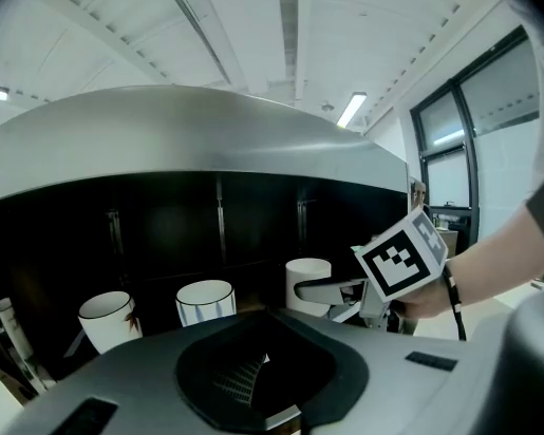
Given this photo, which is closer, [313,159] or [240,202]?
[313,159]

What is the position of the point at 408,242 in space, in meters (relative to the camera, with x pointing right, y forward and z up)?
(0.130, 0.125, -0.020)

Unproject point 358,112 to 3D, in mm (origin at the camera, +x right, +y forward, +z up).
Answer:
(1803, 2851, 2216)

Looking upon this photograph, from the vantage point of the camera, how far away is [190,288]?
19.0cm

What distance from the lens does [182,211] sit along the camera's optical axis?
1.596 ft

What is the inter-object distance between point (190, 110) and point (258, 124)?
0.060 meters

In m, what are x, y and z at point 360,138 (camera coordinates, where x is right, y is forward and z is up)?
(0.135, 0.219, 0.122)

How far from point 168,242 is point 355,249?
559 mm

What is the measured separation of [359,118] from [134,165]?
4.173m

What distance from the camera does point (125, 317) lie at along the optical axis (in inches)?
4.81

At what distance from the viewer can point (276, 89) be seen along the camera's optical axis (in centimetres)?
214.3

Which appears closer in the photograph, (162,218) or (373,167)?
(373,167)

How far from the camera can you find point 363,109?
272.2 cm

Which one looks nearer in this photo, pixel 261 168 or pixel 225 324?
pixel 225 324

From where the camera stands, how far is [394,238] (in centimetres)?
13.5

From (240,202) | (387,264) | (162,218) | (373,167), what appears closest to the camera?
(387,264)

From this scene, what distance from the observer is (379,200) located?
16.17 inches

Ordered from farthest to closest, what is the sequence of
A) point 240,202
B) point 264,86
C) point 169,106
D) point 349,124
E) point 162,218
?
point 349,124 → point 264,86 → point 240,202 → point 162,218 → point 169,106

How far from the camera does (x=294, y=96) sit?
2.290 meters

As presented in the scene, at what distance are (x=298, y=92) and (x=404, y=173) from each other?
2.491 metres

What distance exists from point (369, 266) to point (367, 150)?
182mm

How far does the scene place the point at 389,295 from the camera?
5.27 inches

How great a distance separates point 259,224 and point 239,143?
500mm
